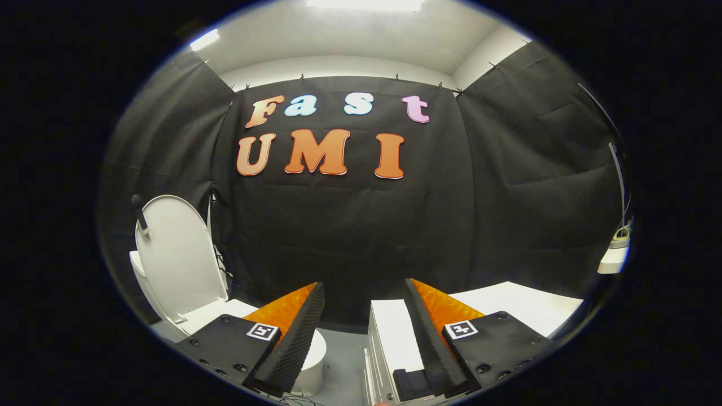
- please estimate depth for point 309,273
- 69.8 centimetres
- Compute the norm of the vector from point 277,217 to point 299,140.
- 40.9 centimetres
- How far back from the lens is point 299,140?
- 73.8 centimetres
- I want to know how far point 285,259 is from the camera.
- 70.8 centimetres
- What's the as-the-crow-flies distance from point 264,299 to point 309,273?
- 36.0 centimetres
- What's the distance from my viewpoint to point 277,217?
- 72.0 centimetres
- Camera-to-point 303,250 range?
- 70.6 centimetres
